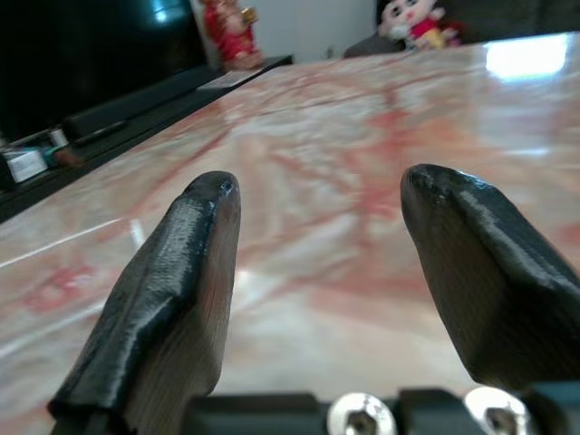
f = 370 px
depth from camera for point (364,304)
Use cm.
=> 21.0
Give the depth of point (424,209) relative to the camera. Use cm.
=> 8.2
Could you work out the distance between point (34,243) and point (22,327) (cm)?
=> 13.0
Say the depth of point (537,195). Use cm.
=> 26.6
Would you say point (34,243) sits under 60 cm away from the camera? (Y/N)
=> Y
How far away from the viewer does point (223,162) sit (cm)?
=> 43.8
